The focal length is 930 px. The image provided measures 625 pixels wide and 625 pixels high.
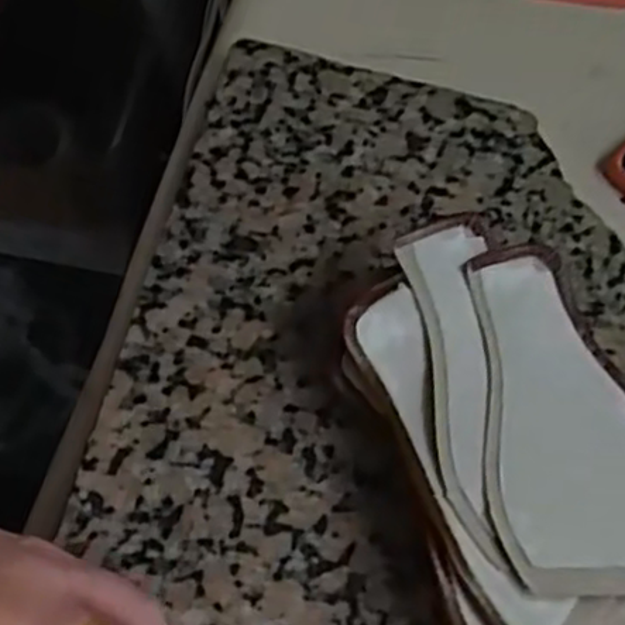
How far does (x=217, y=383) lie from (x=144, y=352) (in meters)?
0.03

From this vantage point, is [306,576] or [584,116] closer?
[306,576]

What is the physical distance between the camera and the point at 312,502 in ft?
1.02

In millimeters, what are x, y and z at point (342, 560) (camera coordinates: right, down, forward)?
(9, 81, 303)

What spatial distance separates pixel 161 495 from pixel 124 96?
736mm

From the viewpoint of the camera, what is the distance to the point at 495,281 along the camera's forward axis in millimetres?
316

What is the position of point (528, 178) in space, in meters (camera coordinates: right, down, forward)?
(0.088, -0.055, 0.393)

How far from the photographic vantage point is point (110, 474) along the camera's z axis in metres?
0.30

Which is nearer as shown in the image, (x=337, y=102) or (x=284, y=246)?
(x=284, y=246)

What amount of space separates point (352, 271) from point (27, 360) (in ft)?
2.45

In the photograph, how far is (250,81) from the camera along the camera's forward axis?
0.40 metres

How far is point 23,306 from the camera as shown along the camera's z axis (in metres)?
1.05

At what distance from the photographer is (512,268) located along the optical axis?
32.1cm

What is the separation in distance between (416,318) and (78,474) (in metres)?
0.12

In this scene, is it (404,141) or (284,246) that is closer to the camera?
(284,246)

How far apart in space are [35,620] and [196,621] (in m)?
0.07

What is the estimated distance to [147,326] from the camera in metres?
0.33

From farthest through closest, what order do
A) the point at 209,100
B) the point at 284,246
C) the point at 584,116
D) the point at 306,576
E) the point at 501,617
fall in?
the point at 584,116 → the point at 209,100 → the point at 284,246 → the point at 306,576 → the point at 501,617

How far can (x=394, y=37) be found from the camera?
437 millimetres

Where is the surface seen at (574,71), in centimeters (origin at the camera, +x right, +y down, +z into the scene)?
(11.9, -11.0, 44.2)

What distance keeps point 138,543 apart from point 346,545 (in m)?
0.07

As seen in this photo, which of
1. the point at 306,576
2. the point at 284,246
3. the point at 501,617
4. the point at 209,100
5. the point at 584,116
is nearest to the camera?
the point at 501,617

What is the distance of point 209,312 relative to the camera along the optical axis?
340 mm
